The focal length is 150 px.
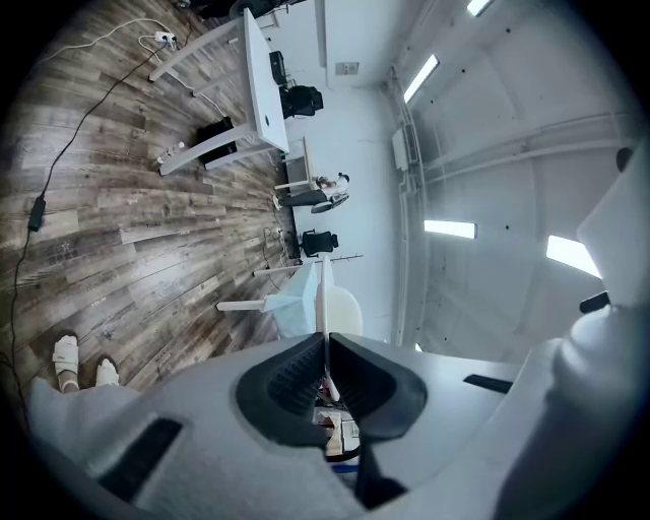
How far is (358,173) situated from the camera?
11.328ft

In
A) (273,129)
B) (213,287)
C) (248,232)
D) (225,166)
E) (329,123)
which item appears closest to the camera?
(273,129)

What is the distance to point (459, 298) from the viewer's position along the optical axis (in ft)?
9.285

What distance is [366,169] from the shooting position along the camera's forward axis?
342.4cm

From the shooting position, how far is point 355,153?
3.336 meters

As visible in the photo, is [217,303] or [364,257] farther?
[364,257]

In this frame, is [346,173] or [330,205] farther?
[346,173]

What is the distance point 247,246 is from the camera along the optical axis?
169.9 cm

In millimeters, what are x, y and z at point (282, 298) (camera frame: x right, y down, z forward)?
(-280, 259, 986)

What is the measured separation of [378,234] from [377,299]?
186.8cm

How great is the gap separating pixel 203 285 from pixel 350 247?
334.5 centimetres

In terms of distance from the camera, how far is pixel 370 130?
316.5 cm

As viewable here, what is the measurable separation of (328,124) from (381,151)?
1.505 m

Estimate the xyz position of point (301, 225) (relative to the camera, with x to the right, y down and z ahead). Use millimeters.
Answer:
(-597, -829, 3754)

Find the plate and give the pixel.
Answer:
(322, 300)

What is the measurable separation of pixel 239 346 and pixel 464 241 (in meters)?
4.131

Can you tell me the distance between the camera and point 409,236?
132.18 inches

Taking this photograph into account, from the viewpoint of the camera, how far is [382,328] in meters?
4.533
